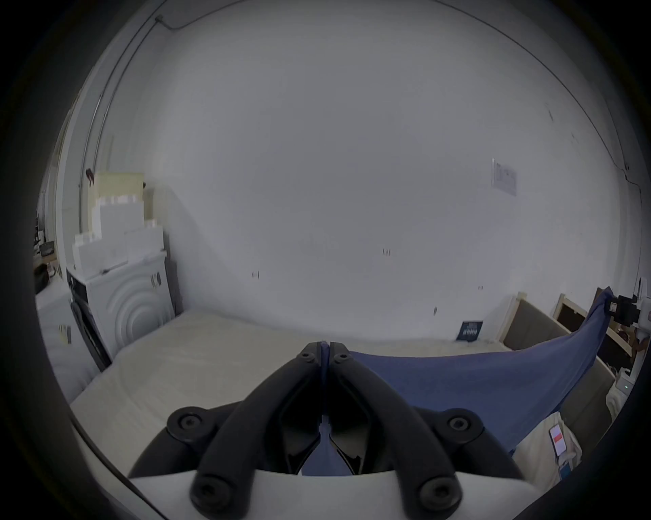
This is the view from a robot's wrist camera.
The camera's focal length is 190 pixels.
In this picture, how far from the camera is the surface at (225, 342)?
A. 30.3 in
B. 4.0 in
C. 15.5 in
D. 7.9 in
A
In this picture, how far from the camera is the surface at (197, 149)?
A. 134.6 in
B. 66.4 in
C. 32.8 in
C
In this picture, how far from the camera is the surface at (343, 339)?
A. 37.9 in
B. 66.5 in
A
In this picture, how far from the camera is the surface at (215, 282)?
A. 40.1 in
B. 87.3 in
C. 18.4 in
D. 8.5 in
A
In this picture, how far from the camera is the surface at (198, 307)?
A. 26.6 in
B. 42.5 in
B
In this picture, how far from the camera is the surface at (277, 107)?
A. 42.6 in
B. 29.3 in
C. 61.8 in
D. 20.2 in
B
